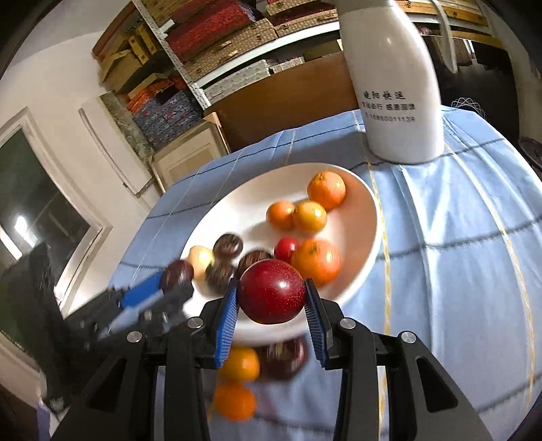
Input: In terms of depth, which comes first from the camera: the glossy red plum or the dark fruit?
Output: The glossy red plum
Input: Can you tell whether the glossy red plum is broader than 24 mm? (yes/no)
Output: Yes
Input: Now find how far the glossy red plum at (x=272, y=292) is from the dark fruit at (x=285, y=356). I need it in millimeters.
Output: About 84 mm
